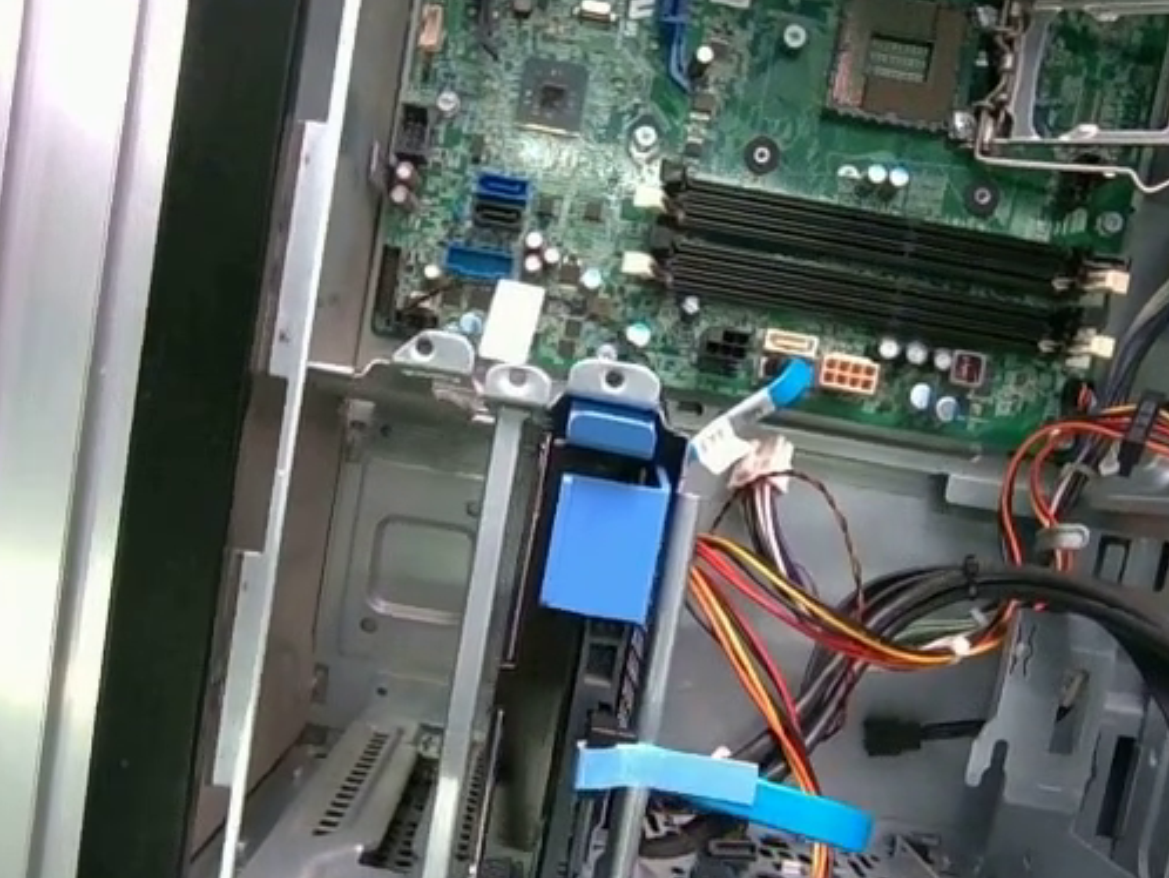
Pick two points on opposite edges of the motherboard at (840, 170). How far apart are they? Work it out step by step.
Actual size ≈ 24.6 cm
Edge pixels: (403, 100), (1131, 217)
Apparent size = √((1131 − 403)² + (217 − 100)²) = 737 px
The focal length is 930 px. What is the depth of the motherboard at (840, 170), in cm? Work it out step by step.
Depth = focal length × actual size / apparent size = 930 × 24.6 / 737 = 31.0 cm
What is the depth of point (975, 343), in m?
0.310
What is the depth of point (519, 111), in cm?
30.6
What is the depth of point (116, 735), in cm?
16.5
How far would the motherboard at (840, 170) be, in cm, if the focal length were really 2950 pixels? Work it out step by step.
Depth = focal length × actual size / apparent size = 2950 × 24.6 / 737 = 98.5 cm
